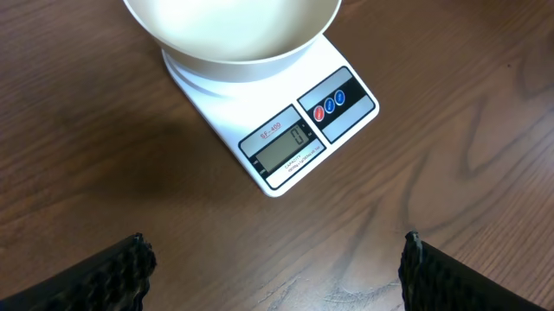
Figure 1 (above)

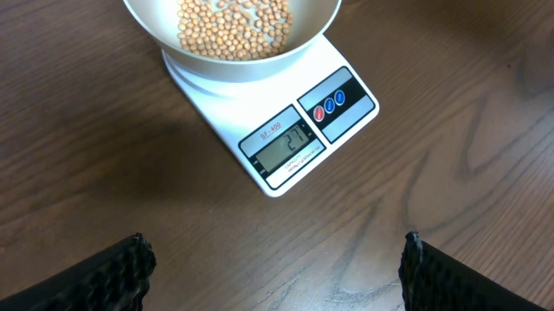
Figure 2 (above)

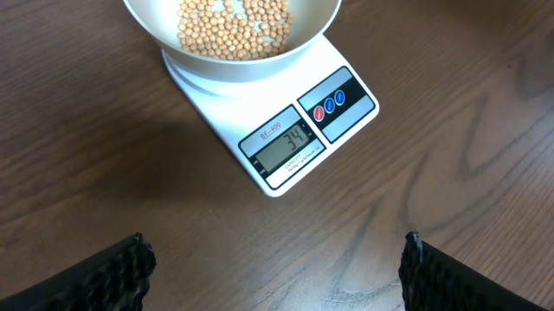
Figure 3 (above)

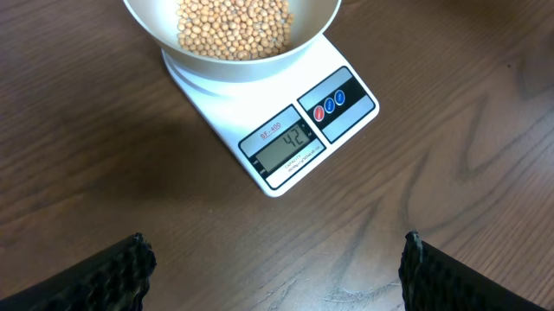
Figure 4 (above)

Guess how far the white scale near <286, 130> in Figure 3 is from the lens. 271 mm
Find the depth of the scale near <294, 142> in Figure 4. 271 mm
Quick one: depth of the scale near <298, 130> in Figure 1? 273 mm
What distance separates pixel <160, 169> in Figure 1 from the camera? 270 mm
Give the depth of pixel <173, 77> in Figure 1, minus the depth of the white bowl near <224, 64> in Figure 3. 82 mm
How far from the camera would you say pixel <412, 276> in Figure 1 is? 95 mm
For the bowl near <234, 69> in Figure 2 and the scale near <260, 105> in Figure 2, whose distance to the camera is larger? the scale
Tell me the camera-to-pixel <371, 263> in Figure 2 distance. 273 mm
